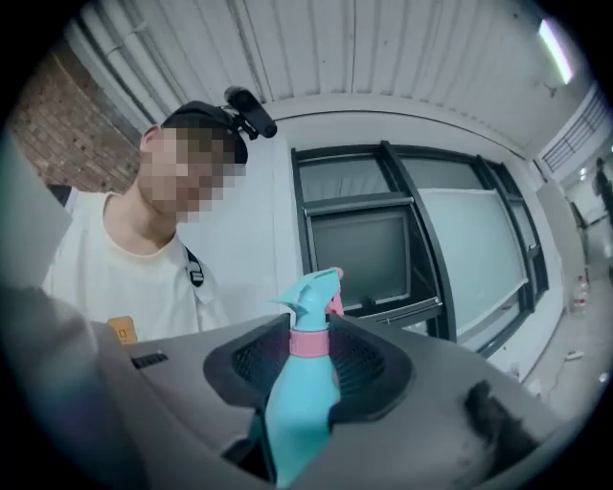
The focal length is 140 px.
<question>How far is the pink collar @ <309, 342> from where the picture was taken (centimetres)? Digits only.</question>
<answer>9.9</answer>
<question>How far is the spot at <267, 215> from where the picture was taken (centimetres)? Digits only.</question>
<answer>73.9</answer>
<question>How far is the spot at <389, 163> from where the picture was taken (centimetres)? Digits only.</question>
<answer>118.9</answer>
